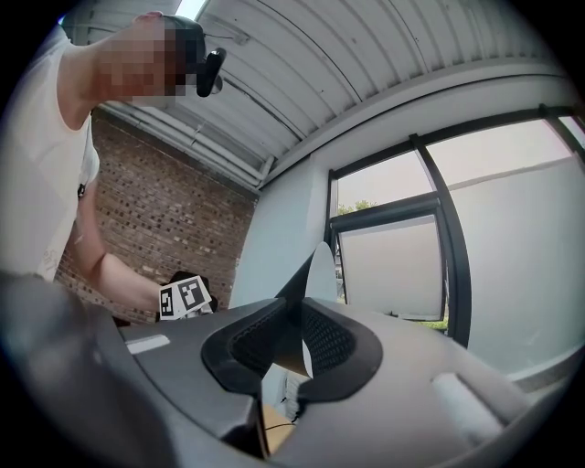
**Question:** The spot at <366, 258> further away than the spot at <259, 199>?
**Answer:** nope

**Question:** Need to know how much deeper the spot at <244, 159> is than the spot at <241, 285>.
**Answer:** roughly 0.31 m

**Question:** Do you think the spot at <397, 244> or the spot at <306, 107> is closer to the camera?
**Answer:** the spot at <397, 244>

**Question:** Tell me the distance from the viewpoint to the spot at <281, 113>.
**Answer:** roughly 1.23 m

